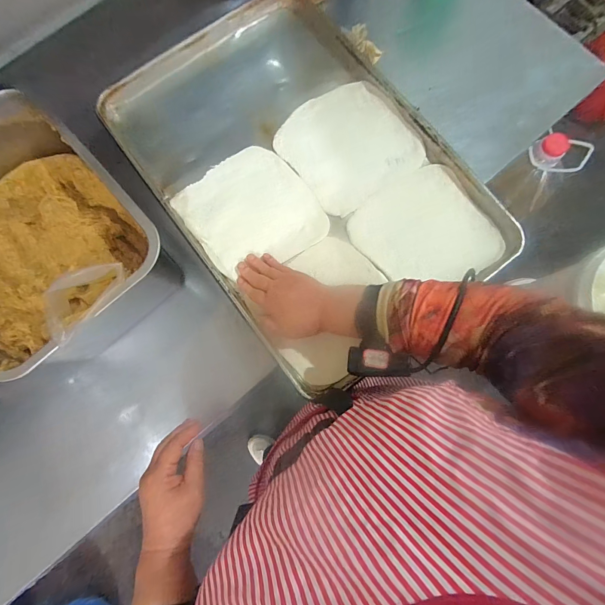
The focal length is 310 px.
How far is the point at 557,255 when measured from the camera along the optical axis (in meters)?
1.56

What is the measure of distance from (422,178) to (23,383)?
723 mm

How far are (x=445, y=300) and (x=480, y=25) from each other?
0.70 metres

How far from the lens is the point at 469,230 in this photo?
19.47 inches

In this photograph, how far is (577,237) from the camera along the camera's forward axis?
4.948ft

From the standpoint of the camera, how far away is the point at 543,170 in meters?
0.95

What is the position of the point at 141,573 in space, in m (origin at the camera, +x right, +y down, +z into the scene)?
(-0.162, 0.273, 0.307)

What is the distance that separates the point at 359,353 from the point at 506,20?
77.7cm

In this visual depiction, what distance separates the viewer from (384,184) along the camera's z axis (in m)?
0.51

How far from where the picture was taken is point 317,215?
0.49m

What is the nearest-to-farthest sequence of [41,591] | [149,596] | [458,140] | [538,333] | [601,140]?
[538,333] < [149,596] < [458,140] < [41,591] < [601,140]

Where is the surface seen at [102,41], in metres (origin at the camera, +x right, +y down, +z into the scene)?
(-0.406, -0.531, 0.639)

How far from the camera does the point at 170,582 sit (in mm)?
303

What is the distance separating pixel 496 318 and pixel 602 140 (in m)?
1.99

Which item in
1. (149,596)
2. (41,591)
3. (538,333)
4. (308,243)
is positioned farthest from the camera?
(41,591)

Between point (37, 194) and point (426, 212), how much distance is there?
630 millimetres

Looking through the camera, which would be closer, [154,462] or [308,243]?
[154,462]

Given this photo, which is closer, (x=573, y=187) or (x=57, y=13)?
(x=57, y=13)

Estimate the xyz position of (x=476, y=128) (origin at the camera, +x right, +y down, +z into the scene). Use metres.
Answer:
(0.342, -0.342, 0.632)

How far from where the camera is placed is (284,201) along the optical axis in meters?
0.50

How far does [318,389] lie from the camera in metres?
0.45

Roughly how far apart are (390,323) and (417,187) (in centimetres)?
28.0

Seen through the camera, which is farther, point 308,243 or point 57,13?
point 57,13
